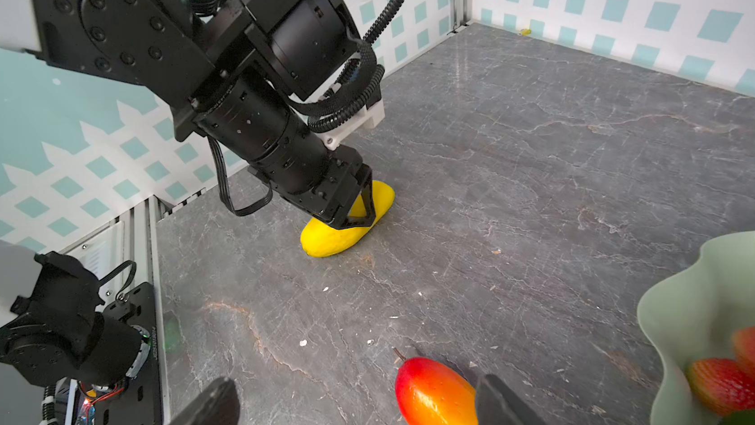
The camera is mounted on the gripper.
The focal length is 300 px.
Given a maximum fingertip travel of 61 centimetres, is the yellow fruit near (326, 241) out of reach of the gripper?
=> No.
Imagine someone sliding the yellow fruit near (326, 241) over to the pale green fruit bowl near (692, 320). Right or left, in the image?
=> right
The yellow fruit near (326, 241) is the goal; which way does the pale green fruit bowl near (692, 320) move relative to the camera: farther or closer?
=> farther
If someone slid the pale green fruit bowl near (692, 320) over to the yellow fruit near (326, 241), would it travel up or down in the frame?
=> up
